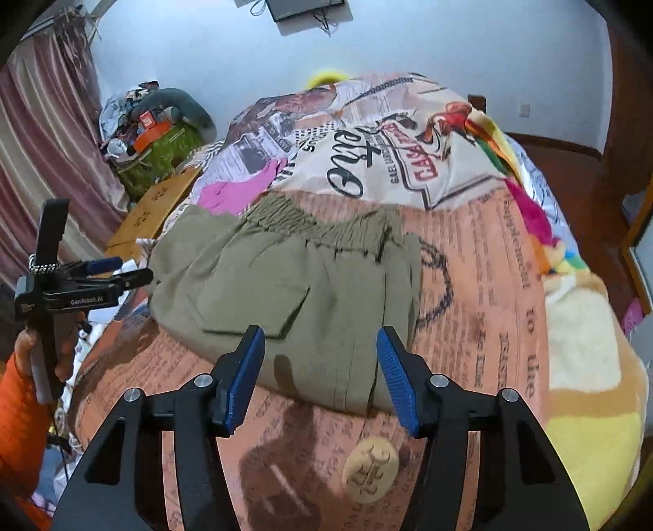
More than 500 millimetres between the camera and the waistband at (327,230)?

Nope

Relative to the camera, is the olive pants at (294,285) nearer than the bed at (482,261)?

Yep

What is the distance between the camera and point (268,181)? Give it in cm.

Roughly 46.6 centimetres from the viewpoint.

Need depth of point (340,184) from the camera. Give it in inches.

I'd estimate 14.0 inches.

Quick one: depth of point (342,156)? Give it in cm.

37.2 centimetres from the camera.

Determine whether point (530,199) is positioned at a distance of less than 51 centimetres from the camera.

Yep

